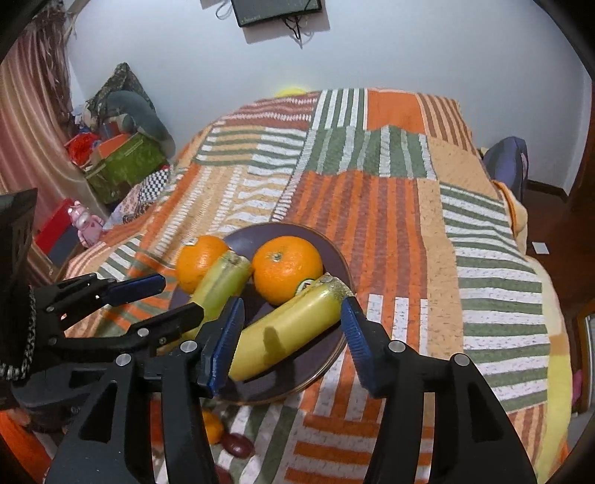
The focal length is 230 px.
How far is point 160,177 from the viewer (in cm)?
73.5

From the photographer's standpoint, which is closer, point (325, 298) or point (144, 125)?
point (325, 298)

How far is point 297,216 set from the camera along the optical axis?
0.934 feet

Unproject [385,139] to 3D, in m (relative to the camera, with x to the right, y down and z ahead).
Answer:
(0.153, -0.175, 0.322)

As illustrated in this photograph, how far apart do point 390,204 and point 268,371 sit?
23.1 centimetres

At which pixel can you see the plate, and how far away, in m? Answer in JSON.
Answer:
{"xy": [319, 357], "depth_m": 0.158}

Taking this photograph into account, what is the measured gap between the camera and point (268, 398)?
0.144 meters

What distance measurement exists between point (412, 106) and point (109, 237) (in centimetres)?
67.0

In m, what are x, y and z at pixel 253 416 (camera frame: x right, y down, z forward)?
(-0.030, 0.134, 0.144)

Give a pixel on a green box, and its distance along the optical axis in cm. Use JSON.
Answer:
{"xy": [126, 167], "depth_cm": 108.4}

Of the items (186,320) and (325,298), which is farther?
(325,298)

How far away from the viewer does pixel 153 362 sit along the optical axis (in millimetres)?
65

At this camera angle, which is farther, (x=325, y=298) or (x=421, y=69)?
(x=421, y=69)

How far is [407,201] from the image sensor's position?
0.857 ft

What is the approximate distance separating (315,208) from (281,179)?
0.087 m

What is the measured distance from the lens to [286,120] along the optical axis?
399 millimetres

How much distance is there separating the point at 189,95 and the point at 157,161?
0.520 m

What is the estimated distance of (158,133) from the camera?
1.183 m

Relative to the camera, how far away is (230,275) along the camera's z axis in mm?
176
